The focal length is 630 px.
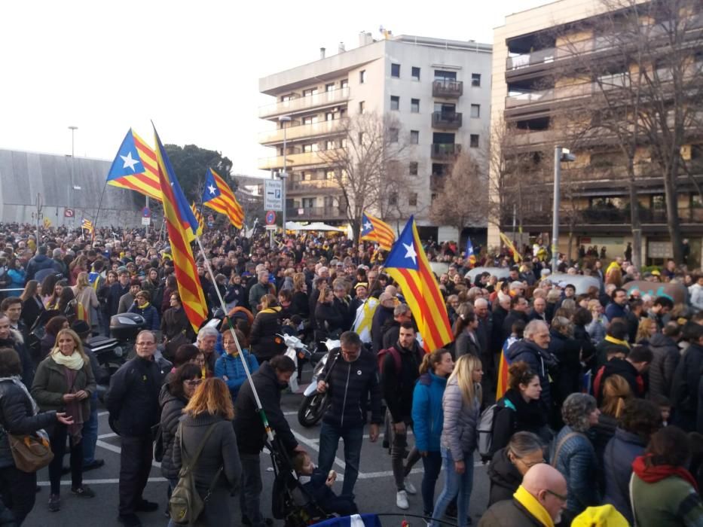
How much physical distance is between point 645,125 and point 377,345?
21406mm

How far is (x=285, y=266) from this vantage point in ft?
52.3

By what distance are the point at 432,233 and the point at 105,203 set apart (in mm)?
34700

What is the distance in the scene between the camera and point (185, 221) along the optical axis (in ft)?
18.8

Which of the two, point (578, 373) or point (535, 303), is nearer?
point (578, 373)

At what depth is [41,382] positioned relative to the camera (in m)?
5.45

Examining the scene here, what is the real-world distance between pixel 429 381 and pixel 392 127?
42.0m

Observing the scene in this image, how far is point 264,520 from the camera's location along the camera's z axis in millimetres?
5461

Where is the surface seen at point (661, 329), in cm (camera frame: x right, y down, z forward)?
(426, 91, 868)

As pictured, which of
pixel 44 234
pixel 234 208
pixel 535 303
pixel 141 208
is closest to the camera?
pixel 535 303

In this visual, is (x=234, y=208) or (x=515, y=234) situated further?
(x=515, y=234)

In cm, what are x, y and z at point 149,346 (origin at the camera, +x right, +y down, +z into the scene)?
(-174, 72, 545)

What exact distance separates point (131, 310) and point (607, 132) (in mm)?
25480

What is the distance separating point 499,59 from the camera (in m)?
41.4

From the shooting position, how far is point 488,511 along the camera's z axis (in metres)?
3.11

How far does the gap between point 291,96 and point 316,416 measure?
55.6 m

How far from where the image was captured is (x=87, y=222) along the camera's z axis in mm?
32188

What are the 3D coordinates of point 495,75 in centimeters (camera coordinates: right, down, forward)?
(942, -1231, 4131)

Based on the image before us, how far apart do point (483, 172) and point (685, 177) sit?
11.1 m

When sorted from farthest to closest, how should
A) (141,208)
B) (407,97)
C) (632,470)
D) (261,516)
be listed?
1. (141,208)
2. (407,97)
3. (261,516)
4. (632,470)

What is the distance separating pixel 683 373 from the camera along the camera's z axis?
6.20 meters

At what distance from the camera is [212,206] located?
1786 cm

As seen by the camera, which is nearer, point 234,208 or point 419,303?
point 419,303
